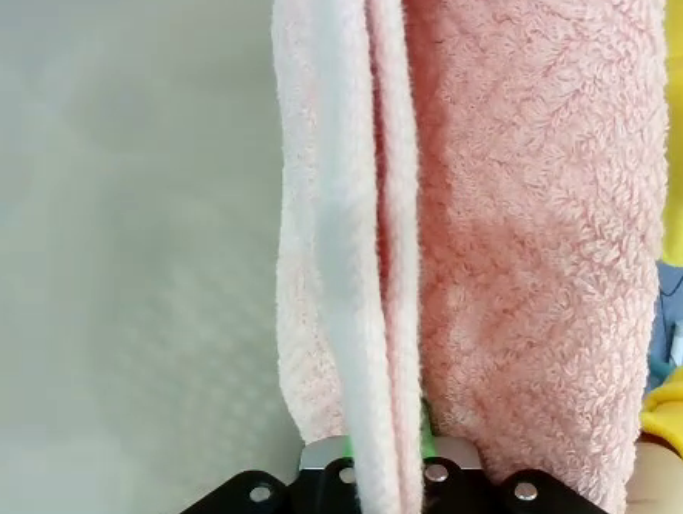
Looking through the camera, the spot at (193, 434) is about 0.508 m away.
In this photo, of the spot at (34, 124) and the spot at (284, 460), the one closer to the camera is the spot at (34, 124).
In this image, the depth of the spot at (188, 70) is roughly 0.450 m.
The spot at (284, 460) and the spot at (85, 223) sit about 0.296 m from each other.
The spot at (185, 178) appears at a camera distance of 0.466 m.
